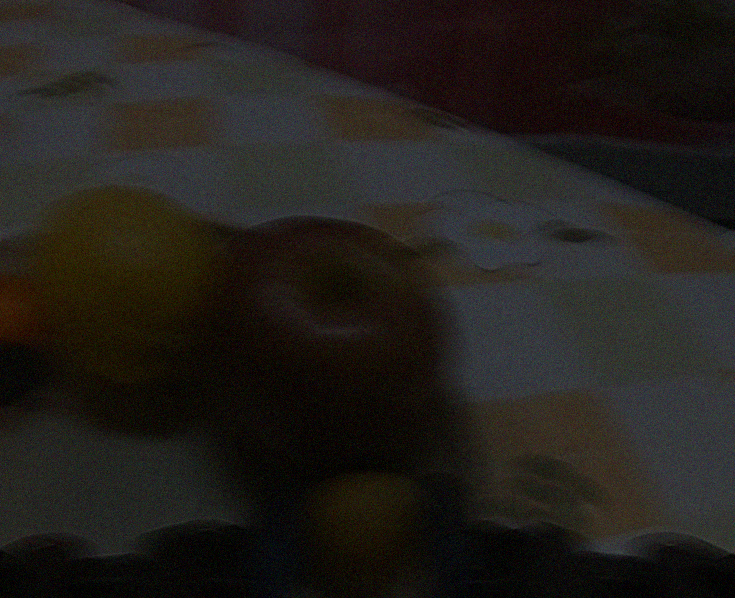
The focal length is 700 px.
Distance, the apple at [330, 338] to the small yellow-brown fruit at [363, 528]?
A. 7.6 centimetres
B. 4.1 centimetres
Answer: B
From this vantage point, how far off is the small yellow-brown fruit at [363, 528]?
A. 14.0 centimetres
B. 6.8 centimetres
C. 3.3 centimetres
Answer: A
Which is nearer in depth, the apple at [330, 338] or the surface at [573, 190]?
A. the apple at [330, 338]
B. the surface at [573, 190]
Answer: A
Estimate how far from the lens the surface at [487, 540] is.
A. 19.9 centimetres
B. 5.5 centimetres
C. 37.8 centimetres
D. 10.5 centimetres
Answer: D
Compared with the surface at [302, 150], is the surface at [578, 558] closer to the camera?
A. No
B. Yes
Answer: B
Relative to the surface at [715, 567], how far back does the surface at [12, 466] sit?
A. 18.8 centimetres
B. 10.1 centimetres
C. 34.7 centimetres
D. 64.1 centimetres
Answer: B
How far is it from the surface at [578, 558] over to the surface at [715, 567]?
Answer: 1.9 centimetres
